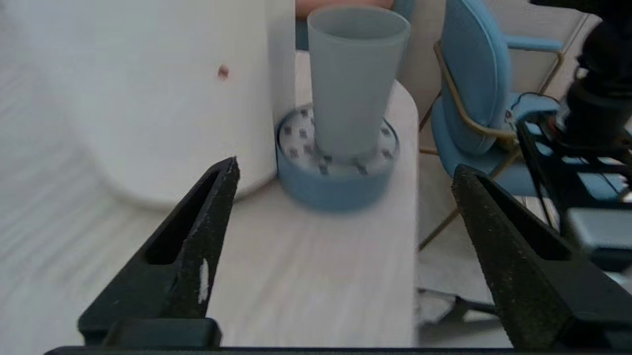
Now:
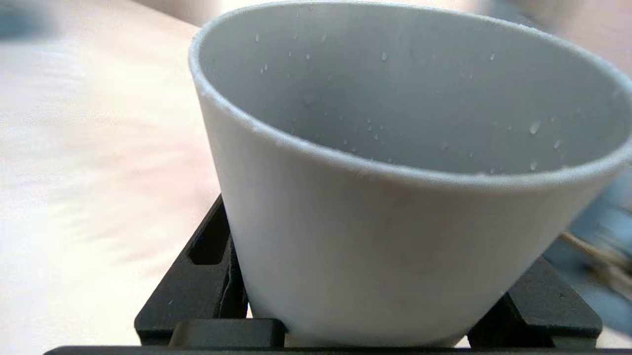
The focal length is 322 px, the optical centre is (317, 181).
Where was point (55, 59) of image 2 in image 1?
out of view
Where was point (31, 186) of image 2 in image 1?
out of view
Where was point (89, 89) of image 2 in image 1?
out of view
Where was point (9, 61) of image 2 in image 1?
out of view
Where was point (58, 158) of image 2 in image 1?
out of view
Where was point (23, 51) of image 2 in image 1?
out of view
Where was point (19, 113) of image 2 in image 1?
out of view
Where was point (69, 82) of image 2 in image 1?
out of view
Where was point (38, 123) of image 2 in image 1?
out of view
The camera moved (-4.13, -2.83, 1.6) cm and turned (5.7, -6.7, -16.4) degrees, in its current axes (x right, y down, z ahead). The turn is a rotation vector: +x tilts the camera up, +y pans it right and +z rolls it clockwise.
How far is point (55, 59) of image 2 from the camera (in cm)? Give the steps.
Match in image 1: out of view, so can't triangulate
Depth ≈ 55.0 cm
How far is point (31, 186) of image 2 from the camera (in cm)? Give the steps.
Match in image 1: out of view, so can't triangulate
Depth ≈ 33.5 cm
